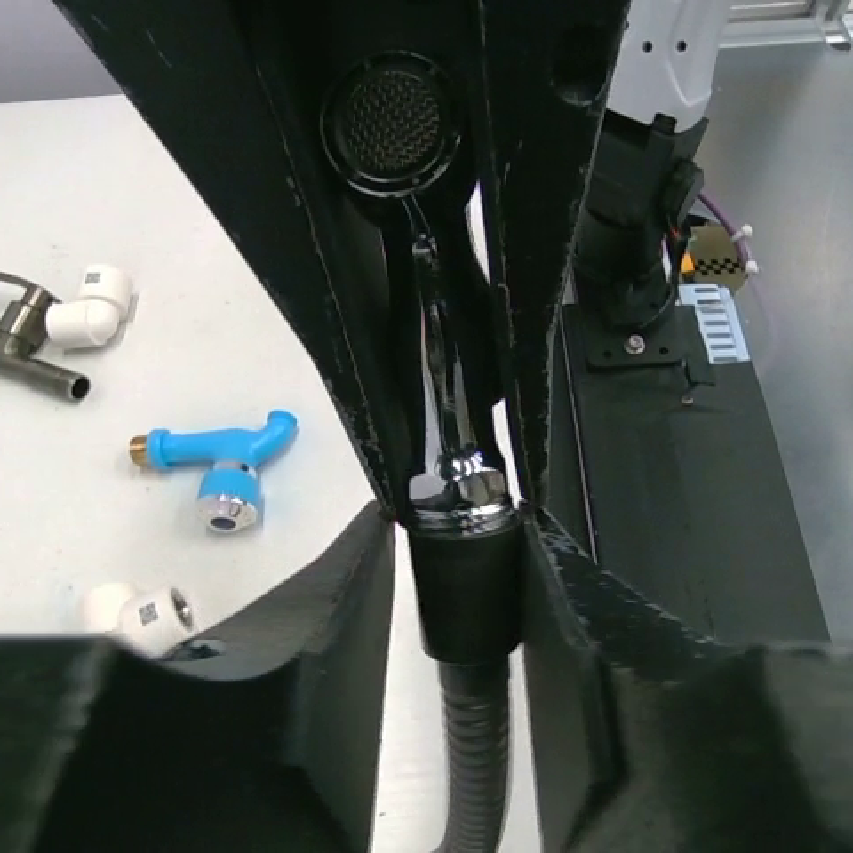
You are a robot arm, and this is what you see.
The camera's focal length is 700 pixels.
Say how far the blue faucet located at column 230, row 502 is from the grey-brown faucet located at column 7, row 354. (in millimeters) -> Around 228 millimeters.
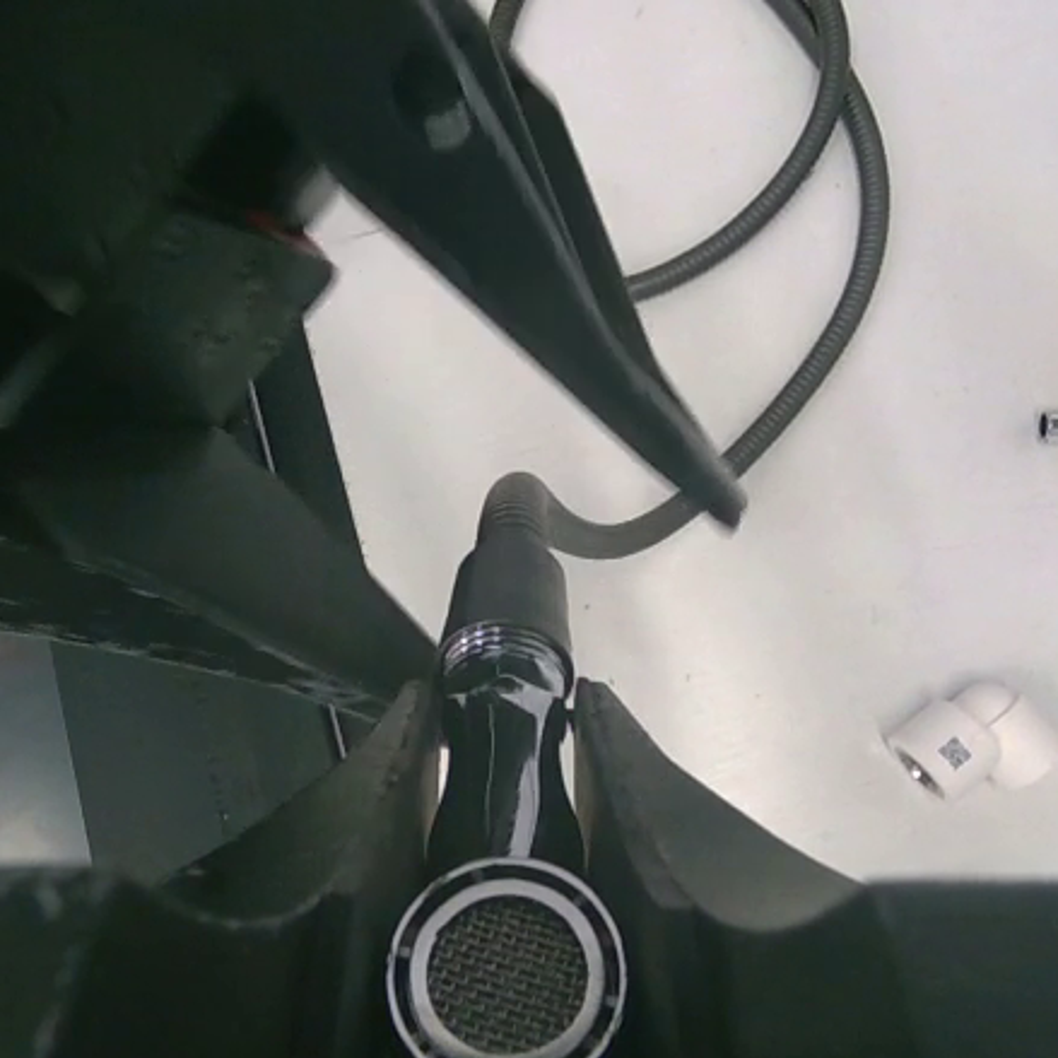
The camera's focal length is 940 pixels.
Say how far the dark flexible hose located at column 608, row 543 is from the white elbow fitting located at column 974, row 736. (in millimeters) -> Around 181 millimeters.
